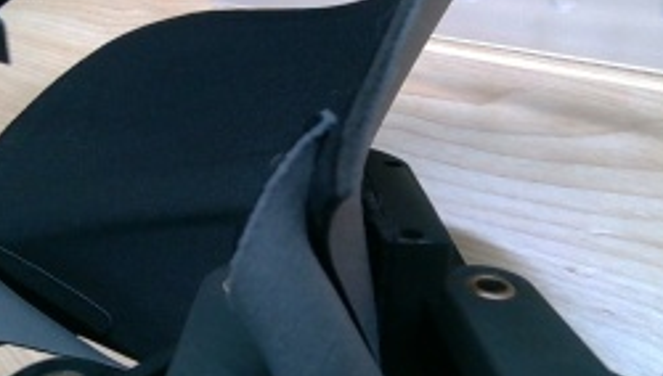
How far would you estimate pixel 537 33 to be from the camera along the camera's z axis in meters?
0.251

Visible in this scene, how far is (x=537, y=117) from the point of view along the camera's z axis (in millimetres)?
239

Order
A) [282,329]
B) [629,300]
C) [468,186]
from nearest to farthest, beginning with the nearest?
[282,329]
[629,300]
[468,186]

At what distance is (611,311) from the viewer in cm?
18.6

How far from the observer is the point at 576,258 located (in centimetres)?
19.9

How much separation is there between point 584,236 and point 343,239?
153 mm

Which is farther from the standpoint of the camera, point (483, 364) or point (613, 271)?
point (613, 271)

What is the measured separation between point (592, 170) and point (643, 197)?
1.9 cm

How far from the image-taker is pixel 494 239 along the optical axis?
212 millimetres

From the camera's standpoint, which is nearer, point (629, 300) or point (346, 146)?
point (346, 146)

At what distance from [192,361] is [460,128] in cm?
20.1

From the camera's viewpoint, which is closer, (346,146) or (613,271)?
(346,146)

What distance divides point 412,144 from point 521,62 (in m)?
0.062

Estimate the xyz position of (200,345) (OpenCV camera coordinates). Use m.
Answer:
(-0.015, 0.018, 0.066)

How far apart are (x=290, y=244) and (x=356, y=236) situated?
1.6cm

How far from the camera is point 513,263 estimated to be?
205 millimetres

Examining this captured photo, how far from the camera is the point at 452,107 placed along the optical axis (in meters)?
0.256

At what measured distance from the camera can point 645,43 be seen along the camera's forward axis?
227mm

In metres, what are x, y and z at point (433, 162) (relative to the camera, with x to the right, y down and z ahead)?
(0.041, -0.010, 0.240)

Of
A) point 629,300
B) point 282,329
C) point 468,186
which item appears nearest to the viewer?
point 282,329

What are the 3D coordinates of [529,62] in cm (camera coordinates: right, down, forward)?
(8.6, -5.5, 25.8)

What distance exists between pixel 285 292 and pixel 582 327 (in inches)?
5.95

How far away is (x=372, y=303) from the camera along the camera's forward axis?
0.264 feet
